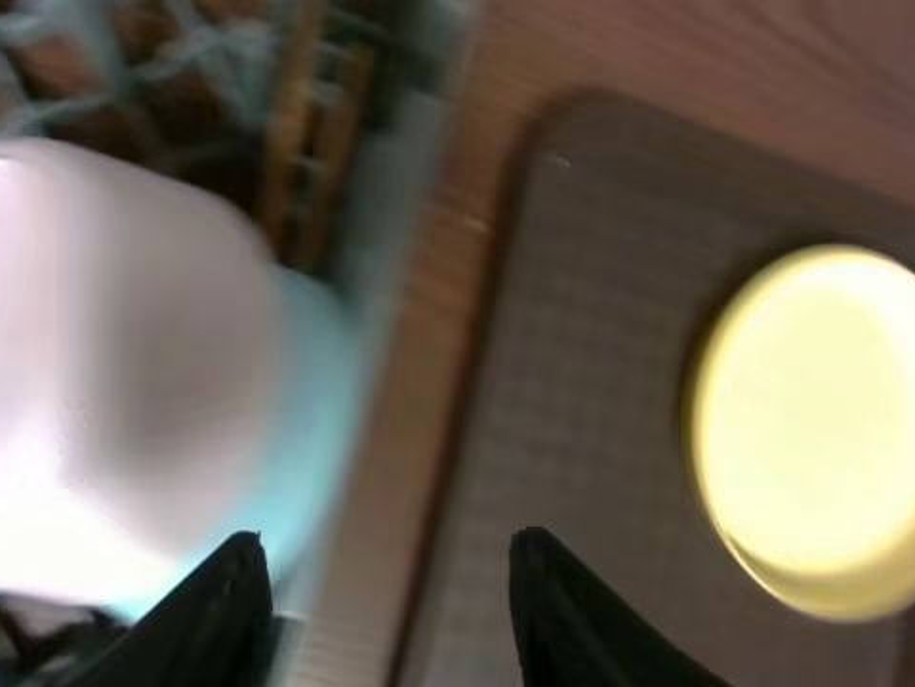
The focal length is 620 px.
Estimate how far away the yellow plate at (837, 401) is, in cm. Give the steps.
Real size ≈ 19.3 cm
Opposite edges: (836, 247), (836, 619)
Apparent size = 619 − 247 = 372 px
Depth = focal length × real size ÷ apparent size = 620 × 19.3 ÷ 372 = 32.2 cm
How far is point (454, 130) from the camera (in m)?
0.30
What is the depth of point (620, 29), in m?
0.32
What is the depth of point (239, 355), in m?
0.14
